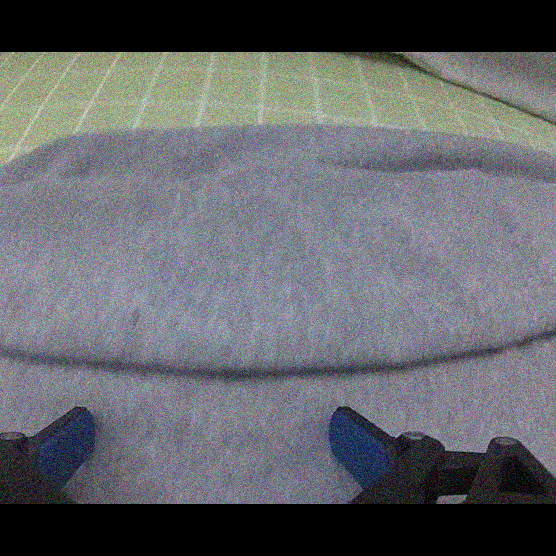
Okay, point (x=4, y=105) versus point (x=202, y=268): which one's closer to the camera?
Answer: point (x=202, y=268)
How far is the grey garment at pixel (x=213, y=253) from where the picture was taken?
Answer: 17.8 cm
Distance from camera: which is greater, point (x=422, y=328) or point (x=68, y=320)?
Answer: point (x=422, y=328)
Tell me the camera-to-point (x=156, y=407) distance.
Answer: 14.1 cm
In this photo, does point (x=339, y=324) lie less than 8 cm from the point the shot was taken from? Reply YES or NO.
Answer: NO
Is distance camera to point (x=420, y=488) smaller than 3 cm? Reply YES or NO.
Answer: NO
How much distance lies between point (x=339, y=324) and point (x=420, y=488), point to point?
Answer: 9.3 cm
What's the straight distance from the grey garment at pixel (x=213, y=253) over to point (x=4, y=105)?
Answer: 21.4 cm
